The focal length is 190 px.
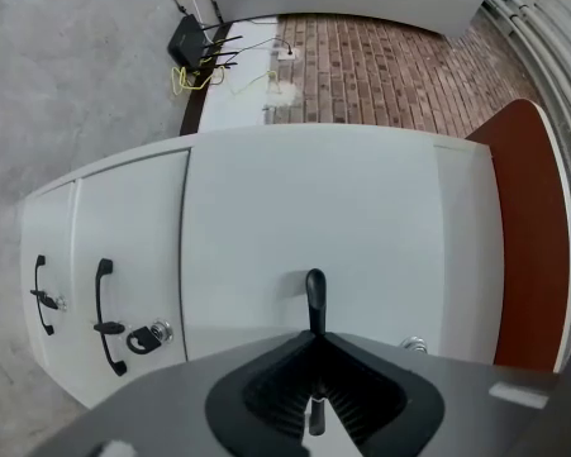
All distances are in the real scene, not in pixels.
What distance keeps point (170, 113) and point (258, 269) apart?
88.3 cm

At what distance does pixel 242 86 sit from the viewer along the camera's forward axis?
0.794 metres

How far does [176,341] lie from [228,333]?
60 millimetres

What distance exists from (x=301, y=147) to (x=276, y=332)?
138 millimetres

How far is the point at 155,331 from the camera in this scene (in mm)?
150

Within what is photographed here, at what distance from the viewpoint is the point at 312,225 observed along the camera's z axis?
0.131 meters

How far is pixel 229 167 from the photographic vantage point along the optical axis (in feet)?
0.490

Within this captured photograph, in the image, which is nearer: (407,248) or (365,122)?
(407,248)

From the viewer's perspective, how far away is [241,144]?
15.0cm

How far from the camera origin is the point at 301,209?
0.441ft

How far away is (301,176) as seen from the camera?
137 mm

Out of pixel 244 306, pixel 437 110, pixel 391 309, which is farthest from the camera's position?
pixel 437 110

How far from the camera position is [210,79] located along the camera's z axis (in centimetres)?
79.5

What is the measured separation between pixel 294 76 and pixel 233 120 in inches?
14.85

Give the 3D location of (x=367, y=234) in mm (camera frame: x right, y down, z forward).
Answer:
(57, 4, 124)

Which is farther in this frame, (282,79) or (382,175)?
(282,79)

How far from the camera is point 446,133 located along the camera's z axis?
656mm

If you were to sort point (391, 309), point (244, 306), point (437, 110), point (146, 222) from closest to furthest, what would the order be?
1. point (391, 309)
2. point (244, 306)
3. point (146, 222)
4. point (437, 110)

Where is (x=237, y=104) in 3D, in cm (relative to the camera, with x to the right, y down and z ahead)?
(-22.5, -54.7, 77.7)

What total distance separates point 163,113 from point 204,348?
0.866 m

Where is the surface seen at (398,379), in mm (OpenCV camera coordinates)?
(38, 53, 48)

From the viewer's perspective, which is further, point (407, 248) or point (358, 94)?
point (358, 94)

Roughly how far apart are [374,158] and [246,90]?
0.920 m
